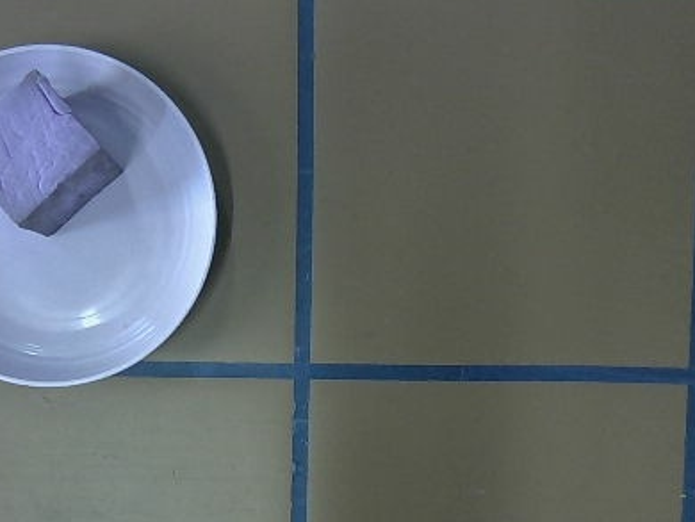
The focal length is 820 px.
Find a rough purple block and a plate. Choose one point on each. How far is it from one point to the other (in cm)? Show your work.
Rough purple block: pixel (27, 150), depth ≈ 44.5 cm
Plate: pixel (63, 310), depth ≈ 50.7 cm
Offset across the image ≈ 8.4 cm
Depth offset = 50.7 − 44.5 = 6.2 cm
Distance = √(offset across the image² + depth offset²) = √(8.4² + 6.2²) = 10.4 cm
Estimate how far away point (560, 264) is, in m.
0.499
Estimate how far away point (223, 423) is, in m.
0.510
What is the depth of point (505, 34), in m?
0.493
